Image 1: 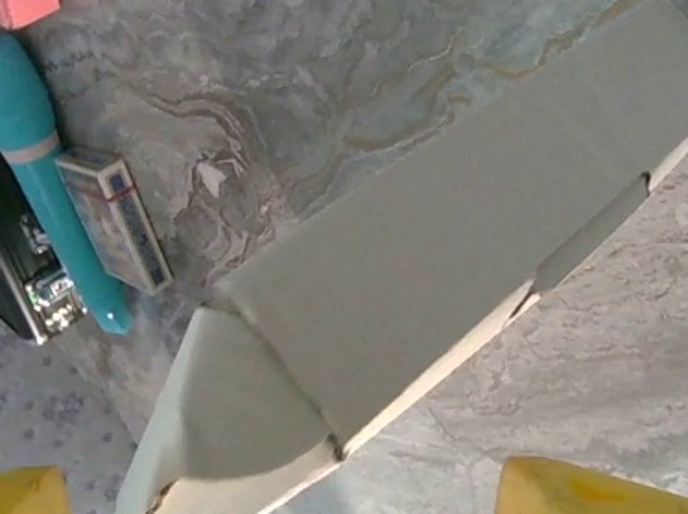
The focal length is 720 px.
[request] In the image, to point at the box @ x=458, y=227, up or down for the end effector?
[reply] Up
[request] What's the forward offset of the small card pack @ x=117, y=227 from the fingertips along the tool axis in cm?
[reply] About 31.9cm
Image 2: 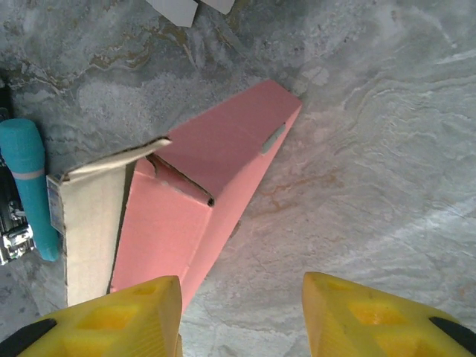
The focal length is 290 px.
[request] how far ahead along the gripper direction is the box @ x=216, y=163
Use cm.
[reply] About 3.8cm
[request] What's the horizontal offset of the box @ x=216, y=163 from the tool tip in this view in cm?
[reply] Left: 1.0cm
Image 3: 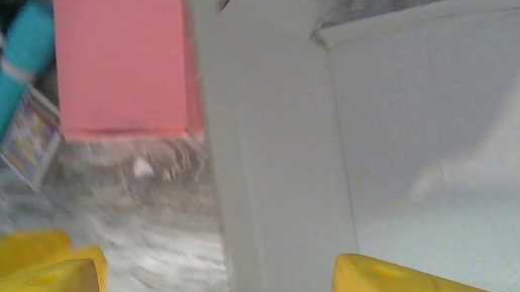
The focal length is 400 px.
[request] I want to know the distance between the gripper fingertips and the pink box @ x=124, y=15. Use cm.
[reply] About 27.7cm
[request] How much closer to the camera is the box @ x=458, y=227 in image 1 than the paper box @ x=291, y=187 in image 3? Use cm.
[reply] 9.2cm
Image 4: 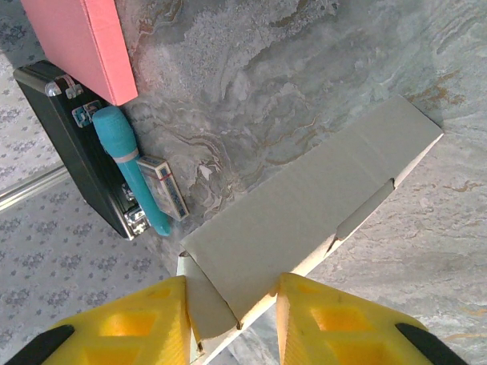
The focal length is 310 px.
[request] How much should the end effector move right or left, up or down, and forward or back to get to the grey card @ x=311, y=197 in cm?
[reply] Right: 2.7cm / up: 1.7cm / forward: 2.7cm
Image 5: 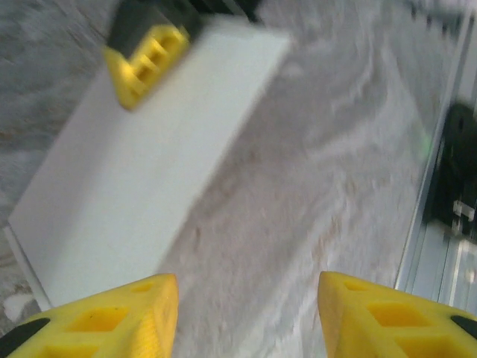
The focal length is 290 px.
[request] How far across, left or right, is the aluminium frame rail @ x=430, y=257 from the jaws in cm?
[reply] Right: 20.1cm
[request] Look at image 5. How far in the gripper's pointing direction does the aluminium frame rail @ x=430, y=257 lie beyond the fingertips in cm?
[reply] About 18.0cm
